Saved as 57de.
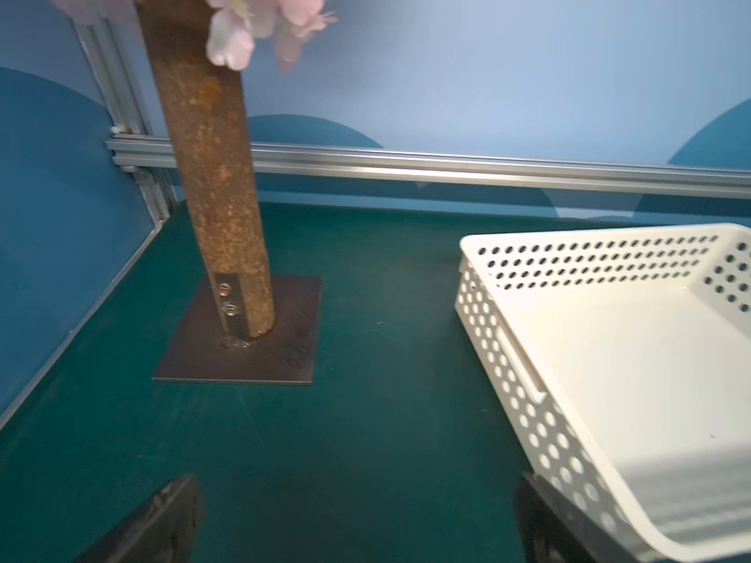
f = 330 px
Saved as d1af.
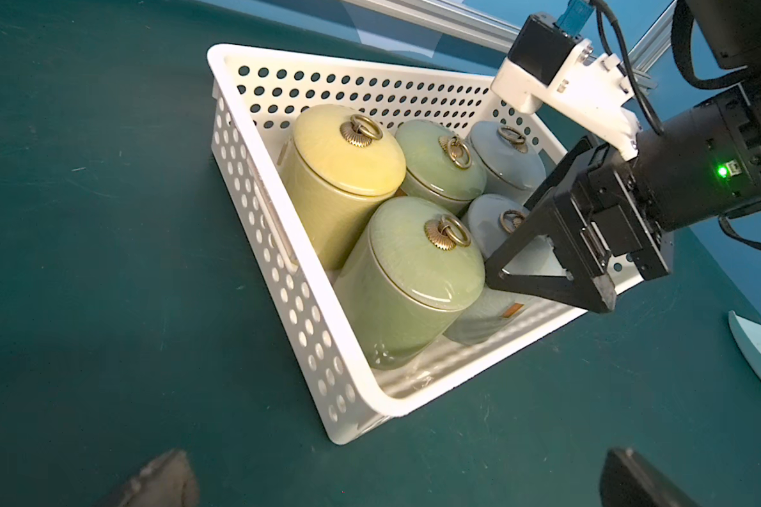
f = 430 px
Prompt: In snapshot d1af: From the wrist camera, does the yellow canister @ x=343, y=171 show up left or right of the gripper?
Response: I'm going with left.

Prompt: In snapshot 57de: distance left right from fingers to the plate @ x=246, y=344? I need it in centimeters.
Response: Close to 10.6 cm left.

